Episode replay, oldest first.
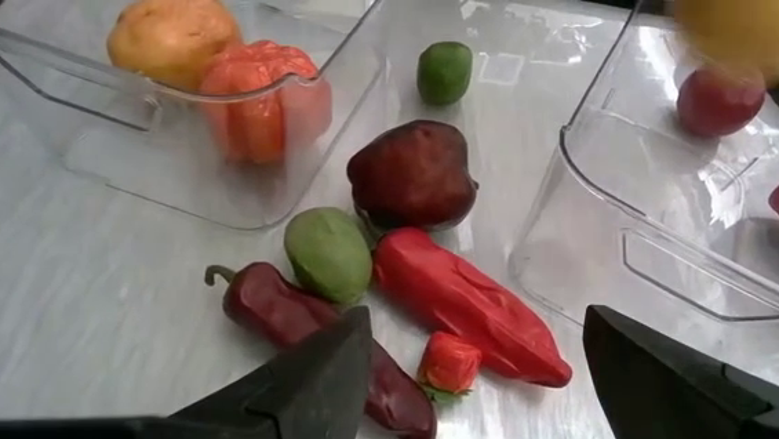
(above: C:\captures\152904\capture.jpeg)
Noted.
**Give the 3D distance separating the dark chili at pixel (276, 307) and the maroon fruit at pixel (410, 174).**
~98mm

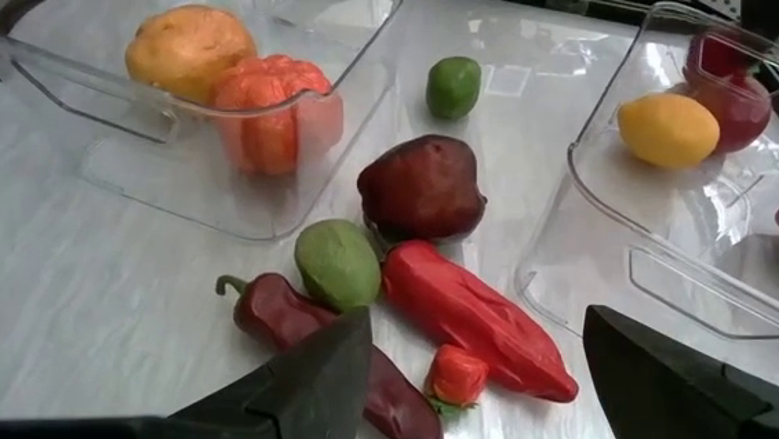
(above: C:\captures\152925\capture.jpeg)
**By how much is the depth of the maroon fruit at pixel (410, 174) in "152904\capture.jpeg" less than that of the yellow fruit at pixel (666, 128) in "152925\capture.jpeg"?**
100mm

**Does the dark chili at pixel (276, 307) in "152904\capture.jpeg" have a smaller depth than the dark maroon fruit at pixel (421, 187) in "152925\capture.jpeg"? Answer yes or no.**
Yes

